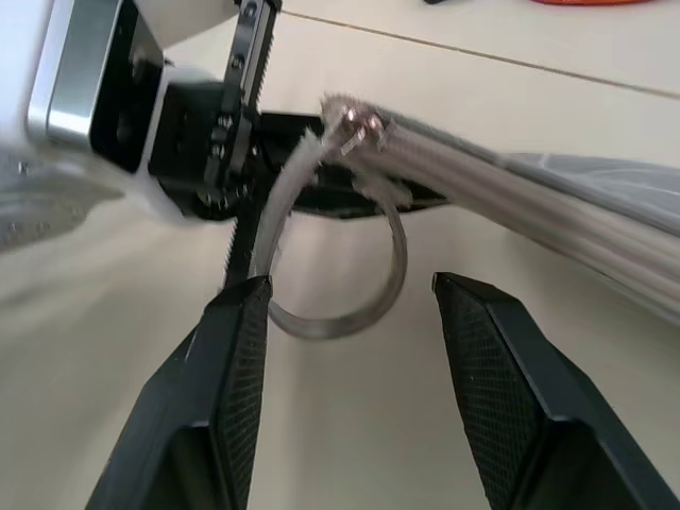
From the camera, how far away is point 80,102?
9.3 cm

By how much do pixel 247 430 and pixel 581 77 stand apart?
305 millimetres

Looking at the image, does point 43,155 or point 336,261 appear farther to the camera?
point 336,261

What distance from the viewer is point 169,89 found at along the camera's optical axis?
5.04 inches

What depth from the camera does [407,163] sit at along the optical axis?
0.296 feet

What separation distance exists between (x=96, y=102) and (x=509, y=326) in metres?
0.097

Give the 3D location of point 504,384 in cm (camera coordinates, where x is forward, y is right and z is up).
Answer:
(6.5, 2.6, -2.0)

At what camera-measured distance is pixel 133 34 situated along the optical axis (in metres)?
0.102

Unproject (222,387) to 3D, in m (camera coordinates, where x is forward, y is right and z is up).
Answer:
(0.060, -0.016, -0.019)

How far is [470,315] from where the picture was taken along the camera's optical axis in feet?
0.262

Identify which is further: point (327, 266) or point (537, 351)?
point (327, 266)

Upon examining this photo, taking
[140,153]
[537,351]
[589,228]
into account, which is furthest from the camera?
[140,153]

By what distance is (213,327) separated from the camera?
70 millimetres

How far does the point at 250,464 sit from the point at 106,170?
0.280 ft

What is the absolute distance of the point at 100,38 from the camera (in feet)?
0.307

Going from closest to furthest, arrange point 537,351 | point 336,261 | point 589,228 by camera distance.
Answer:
point 537,351, point 589,228, point 336,261

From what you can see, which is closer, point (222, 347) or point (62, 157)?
point (222, 347)

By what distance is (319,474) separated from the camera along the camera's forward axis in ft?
0.407

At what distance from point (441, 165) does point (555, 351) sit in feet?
0.143

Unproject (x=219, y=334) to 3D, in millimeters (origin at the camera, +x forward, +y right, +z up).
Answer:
(68, -19, -13)

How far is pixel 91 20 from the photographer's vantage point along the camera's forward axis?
93 millimetres
